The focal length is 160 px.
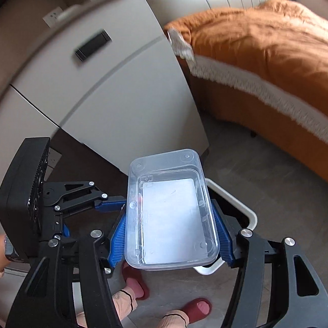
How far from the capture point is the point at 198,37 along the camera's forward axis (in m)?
0.431

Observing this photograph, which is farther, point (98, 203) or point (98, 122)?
point (98, 122)

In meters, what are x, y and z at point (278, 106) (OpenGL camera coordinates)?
(0.354, 0.183, -0.364)

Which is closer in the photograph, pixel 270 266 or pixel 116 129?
pixel 116 129

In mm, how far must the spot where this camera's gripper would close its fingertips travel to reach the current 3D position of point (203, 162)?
688

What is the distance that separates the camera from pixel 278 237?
465 millimetres

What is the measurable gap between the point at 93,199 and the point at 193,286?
635 mm

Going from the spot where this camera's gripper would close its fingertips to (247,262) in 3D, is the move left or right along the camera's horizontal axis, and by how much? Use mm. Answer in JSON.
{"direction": "right", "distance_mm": 28}

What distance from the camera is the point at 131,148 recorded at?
43.4cm

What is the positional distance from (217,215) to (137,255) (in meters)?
0.054

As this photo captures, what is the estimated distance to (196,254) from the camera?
0.241ft

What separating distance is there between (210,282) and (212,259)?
25.43 inches

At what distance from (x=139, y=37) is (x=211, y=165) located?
2.137 feet

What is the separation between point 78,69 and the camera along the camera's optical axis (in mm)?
228

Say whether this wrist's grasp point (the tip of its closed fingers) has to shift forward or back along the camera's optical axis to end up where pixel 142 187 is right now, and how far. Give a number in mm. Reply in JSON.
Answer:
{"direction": "back", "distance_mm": 20}

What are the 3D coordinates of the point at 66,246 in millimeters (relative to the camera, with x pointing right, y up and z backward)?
(-57, -47, -67)

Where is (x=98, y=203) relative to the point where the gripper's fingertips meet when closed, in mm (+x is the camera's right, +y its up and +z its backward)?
(-87, -10, -45)

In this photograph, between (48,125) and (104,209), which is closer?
(104,209)

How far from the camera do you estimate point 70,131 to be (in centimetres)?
28.8

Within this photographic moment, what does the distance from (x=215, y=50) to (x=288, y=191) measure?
65.5cm

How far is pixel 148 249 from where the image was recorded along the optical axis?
0.263 ft

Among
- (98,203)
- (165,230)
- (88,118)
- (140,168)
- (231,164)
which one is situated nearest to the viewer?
(165,230)

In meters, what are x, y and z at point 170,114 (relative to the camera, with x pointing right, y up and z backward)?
(0.019, 0.152, -0.457)

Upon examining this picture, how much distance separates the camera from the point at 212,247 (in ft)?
0.243

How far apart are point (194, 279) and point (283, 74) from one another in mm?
819

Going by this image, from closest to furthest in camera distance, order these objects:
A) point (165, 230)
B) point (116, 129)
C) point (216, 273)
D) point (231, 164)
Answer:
point (165, 230) → point (116, 129) → point (216, 273) → point (231, 164)

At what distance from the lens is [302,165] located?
1.751 ft
